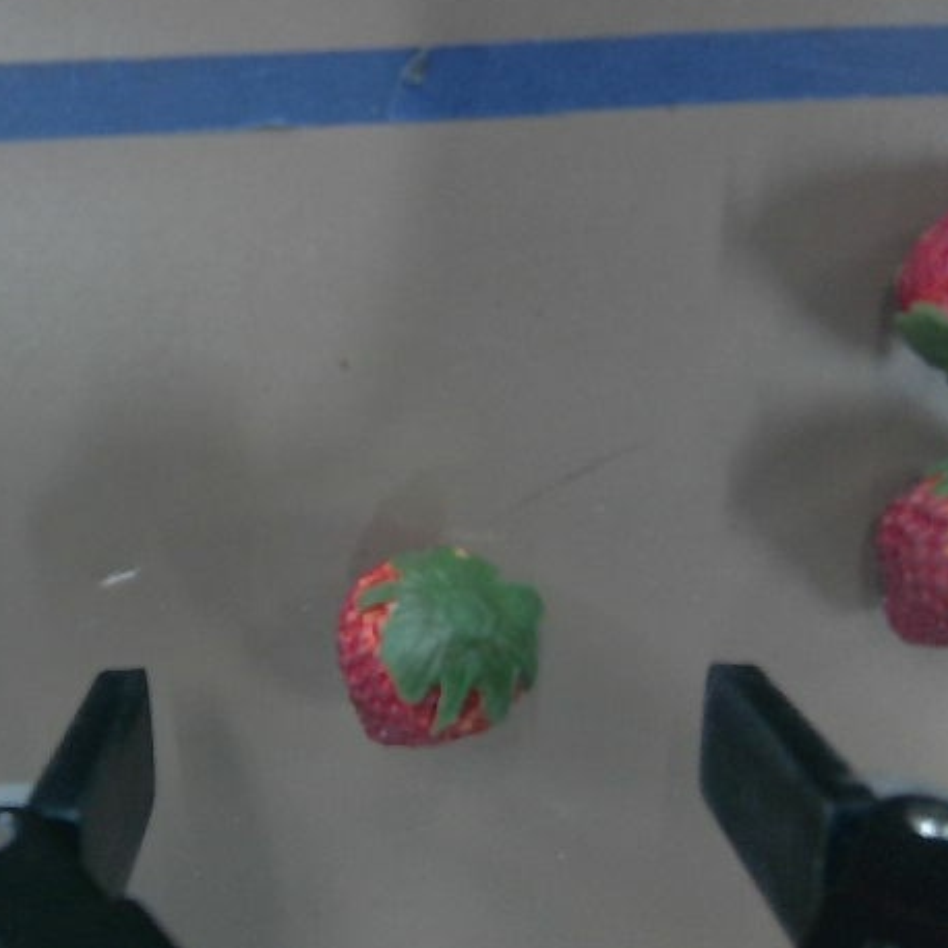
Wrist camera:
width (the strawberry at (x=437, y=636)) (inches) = 1.2
